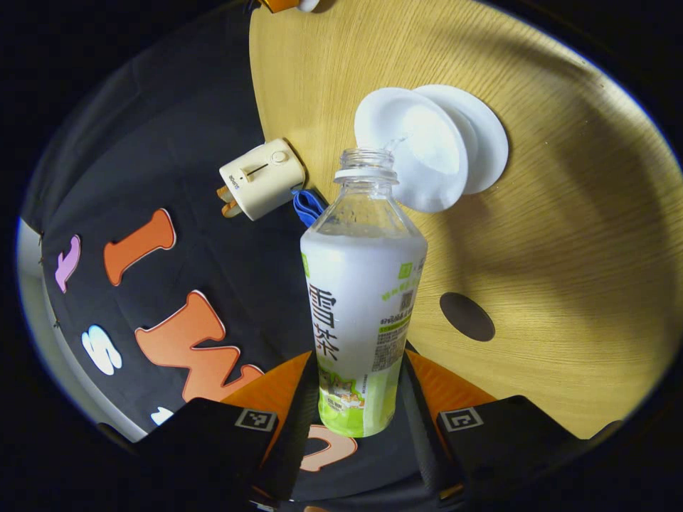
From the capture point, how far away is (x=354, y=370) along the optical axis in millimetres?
96

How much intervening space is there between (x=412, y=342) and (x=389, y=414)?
580 mm

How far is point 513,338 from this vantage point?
222 millimetres

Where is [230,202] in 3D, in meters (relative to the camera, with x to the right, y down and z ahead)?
(-0.309, -0.168, 0.560)

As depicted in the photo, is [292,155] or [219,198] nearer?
[292,155]

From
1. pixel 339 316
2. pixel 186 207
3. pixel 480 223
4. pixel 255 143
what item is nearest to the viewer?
pixel 339 316

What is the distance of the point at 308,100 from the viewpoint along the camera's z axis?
0.909ft

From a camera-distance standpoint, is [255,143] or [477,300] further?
[255,143]

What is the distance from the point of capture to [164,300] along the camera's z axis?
52.3cm

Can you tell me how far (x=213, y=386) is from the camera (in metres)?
0.476

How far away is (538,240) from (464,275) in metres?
0.128

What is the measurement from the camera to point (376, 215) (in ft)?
0.294

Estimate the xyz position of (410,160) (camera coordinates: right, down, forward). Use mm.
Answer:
(49, -79, 146)

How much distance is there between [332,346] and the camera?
0.096m

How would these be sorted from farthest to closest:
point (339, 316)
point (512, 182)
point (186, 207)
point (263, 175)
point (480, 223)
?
point (186, 207)
point (263, 175)
point (480, 223)
point (512, 182)
point (339, 316)

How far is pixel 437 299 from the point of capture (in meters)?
0.354

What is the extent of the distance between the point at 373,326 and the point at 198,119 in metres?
0.977

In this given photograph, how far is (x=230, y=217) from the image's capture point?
0.618m

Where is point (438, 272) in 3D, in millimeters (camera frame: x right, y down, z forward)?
(138, 26, 302)

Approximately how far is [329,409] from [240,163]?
48.7cm

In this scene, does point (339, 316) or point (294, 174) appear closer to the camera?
point (339, 316)

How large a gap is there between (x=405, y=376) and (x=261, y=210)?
21.56 inches

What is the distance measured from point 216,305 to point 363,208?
61.6cm
